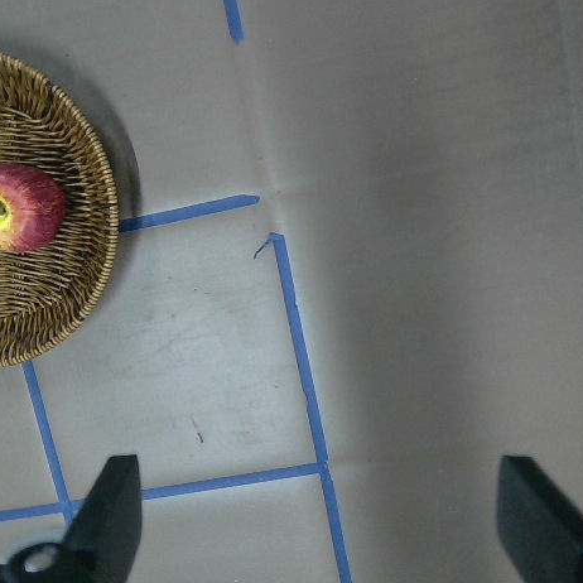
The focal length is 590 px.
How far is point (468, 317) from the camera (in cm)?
47.9
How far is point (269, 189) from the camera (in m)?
0.474
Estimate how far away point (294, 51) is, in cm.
45.3
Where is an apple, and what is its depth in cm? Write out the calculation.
Location: (9, 210)
Edge pixels: (0, 249), (21, 165)
Size in pixels = √((21 − 0)² + (249 − 165)²) = 87 px
Actual size ≈ 6.4 cm
Depth = focal length × actual size ÷ size in pixels = 590 × 6.4 ÷ 87 = 43.4 cm
